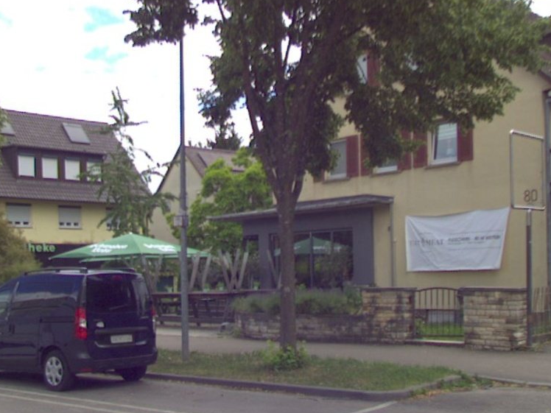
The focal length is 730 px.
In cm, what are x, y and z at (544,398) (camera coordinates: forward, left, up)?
(960, -342, -240)

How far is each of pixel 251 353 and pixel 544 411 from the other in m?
7.10

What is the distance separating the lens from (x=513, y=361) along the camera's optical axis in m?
12.8

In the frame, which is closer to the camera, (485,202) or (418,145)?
(418,145)

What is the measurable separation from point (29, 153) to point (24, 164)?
2.32 ft

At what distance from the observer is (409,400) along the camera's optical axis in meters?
9.49

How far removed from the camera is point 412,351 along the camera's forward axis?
14200 mm

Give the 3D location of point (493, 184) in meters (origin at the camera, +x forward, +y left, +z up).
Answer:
(21.57, -6.10, 0.57)

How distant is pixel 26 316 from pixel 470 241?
1435cm

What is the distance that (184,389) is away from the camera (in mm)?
10655

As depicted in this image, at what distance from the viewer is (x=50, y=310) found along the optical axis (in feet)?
35.6

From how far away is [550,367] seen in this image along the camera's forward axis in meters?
11.9

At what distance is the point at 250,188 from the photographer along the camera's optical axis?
32955 millimetres

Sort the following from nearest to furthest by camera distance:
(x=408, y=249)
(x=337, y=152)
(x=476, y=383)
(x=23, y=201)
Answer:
(x=476, y=383)
(x=337, y=152)
(x=408, y=249)
(x=23, y=201)

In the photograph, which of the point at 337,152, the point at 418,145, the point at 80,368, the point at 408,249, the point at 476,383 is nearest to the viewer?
the point at 80,368

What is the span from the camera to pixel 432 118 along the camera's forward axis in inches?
487

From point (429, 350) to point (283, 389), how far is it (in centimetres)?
494

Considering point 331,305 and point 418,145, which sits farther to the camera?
point 331,305

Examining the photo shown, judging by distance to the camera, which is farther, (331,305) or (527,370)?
(331,305)

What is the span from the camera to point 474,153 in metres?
22.0

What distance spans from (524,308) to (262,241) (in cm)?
1460

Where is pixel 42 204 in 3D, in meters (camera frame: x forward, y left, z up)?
(41.10, 13.34, 0.15)

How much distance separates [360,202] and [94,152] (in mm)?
27911
